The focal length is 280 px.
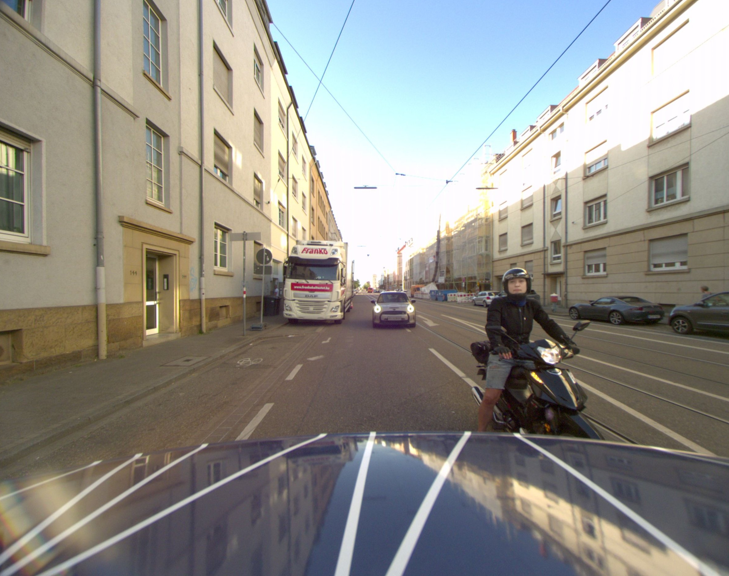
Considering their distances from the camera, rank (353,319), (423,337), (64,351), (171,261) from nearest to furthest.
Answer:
1. (64,351)
2. (171,261)
3. (423,337)
4. (353,319)

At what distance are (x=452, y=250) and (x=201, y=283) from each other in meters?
37.8

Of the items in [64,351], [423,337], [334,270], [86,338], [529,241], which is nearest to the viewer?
[64,351]

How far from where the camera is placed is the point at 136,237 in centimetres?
674

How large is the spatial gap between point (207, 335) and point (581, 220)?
2250 centimetres

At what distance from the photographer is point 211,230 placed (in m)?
10.1

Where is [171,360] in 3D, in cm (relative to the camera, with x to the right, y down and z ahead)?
(-427, 161, 634)

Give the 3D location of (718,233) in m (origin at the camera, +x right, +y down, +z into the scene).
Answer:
(14.65, -2.22, 11.11)

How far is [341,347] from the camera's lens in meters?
8.03

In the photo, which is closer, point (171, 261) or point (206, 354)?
point (206, 354)

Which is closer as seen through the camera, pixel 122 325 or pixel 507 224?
pixel 122 325

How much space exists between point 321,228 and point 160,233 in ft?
102

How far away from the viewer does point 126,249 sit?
649 centimetres

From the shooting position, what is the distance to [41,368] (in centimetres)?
475

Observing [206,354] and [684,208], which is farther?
[684,208]

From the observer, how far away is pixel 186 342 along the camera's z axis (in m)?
8.34

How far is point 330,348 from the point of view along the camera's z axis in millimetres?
8045

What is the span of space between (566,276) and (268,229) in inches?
805

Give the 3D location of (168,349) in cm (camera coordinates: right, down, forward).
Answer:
(-502, 160, 738)

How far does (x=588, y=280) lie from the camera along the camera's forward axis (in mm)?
17593

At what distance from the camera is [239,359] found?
6825 millimetres

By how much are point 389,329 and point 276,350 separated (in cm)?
497

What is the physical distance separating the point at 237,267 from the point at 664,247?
2022 cm
